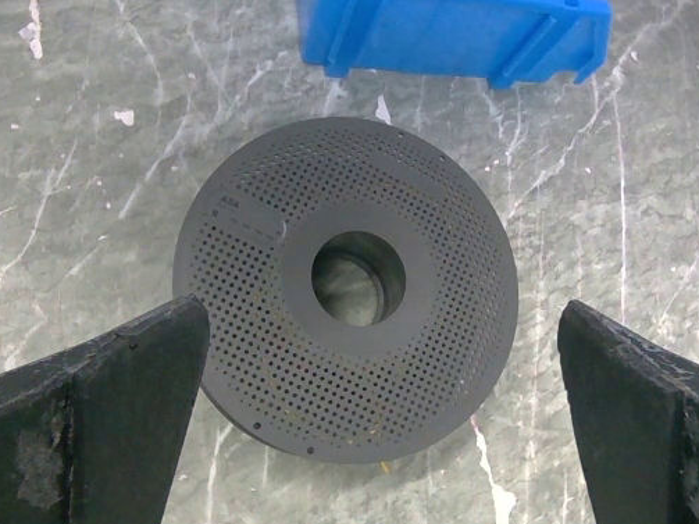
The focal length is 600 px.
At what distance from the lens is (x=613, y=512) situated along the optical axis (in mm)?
106

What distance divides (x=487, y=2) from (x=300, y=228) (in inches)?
7.25

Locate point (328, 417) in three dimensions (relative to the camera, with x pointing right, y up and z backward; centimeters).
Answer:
(-1.0, -8.1, -31.8)

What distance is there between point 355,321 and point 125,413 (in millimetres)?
296

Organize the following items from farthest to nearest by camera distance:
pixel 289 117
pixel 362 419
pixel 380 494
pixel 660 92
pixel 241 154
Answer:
pixel 660 92
pixel 289 117
pixel 380 494
pixel 241 154
pixel 362 419

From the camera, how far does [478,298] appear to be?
35.5 centimetres

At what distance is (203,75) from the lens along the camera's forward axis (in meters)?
0.423

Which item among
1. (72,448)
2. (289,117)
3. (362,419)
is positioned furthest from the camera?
(289,117)

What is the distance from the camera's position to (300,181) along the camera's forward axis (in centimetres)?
34.8

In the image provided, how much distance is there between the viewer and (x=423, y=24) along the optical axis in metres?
0.394

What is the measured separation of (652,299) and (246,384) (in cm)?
33.2

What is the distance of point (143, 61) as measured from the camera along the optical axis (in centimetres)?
41.6

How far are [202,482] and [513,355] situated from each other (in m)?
0.220

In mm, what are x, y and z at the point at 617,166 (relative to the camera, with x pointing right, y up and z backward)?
(228, 82, -489)

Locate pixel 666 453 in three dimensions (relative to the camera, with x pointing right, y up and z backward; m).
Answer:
(0.046, -0.028, -0.084)

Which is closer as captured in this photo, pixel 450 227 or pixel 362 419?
pixel 362 419

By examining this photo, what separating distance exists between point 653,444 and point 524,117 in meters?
0.429

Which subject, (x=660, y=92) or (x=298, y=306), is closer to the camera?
(x=298, y=306)

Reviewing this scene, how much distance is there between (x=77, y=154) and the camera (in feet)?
1.279

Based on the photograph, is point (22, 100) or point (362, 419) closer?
point (362, 419)

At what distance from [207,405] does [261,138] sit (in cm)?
16.1

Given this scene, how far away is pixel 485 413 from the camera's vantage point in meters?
0.407

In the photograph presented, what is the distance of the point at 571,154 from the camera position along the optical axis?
480mm
